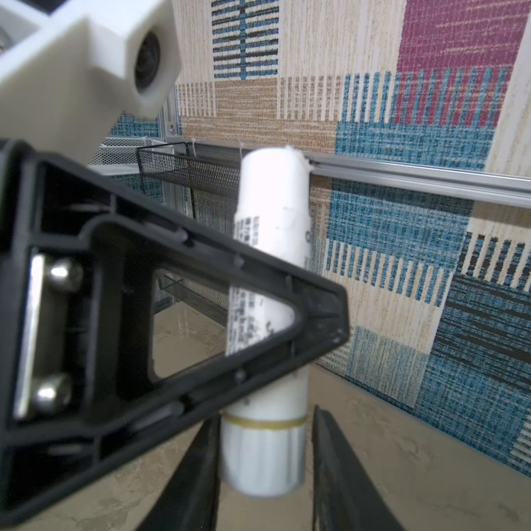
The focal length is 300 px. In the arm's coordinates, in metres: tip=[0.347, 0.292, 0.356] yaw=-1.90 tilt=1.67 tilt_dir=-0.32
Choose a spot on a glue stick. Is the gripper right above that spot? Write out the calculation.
Glue stick: at (272, 207)
Where the gripper would land: (265, 432)
Gap right in the image: about -0.001 m
Gap up in the image: about 0.018 m
Image right, in the arm's axes = (cos(yaw), sin(yaw)) = (cos(-1.90), sin(-1.90)) = (-0.323, -0.946)
Image up, in the arm's axes = (-sin(yaw), cos(yaw)) = (0.946, -0.323)
Move = gap right * image right + gap up * image up = -0.001 * (-0.323, -0.946) + 0.018 * (0.946, -0.323) = (0.017, -0.005) m
Target = tip + move = (0.347, 0.292) + (0.017, -0.005) = (0.364, 0.287) m
Distance to move = sqrt(0.017^2 + (-0.005)^2) = 0.018 m
Lined up (within 0.02 m)? 0.018 < 0.02, so yes
